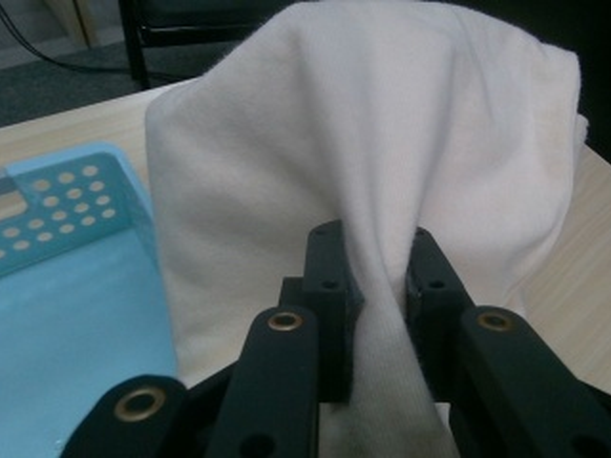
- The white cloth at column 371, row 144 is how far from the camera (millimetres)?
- It's 92 mm away.
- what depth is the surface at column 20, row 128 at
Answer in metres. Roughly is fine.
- Around 0.39 m.
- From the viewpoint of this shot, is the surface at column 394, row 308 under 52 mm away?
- no
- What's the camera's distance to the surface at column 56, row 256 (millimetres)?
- Looks like 323 mm.
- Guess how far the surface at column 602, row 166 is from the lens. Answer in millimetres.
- Approximately 487 mm.
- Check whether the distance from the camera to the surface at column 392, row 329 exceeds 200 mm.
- no
